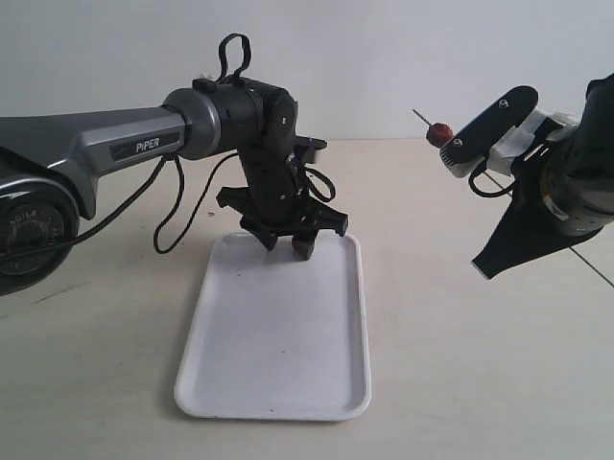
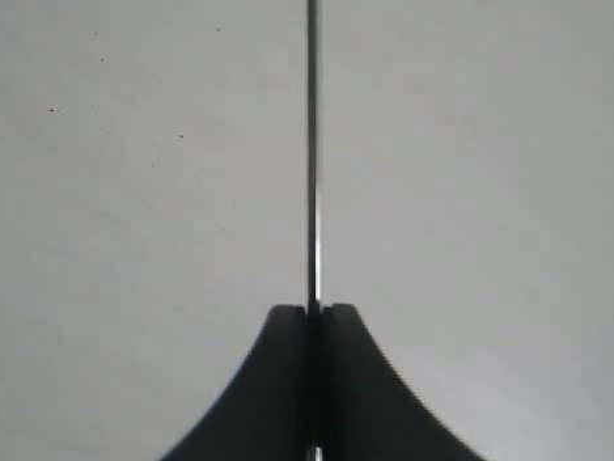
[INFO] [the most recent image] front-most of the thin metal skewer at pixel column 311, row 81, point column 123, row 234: point column 123, row 234
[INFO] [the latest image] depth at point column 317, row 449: 0.113 m
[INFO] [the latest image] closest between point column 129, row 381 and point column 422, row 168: point column 129, row 381
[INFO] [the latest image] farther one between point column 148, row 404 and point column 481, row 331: point column 481, row 331
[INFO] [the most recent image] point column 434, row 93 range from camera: 0.331 m
